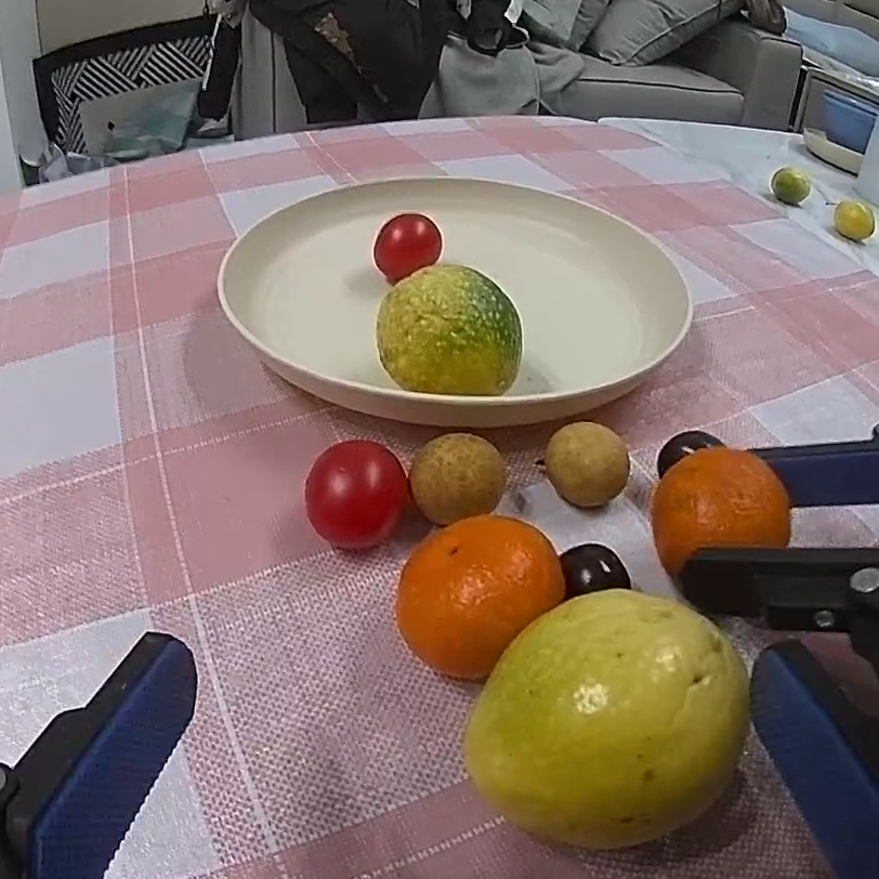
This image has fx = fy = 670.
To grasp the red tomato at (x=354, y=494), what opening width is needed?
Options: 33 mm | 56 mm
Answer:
33 mm
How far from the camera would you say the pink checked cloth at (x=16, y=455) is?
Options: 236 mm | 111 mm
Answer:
236 mm
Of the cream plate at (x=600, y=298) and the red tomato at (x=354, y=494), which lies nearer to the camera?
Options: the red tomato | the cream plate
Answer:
the red tomato
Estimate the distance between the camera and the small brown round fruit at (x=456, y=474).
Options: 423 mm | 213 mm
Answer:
213 mm
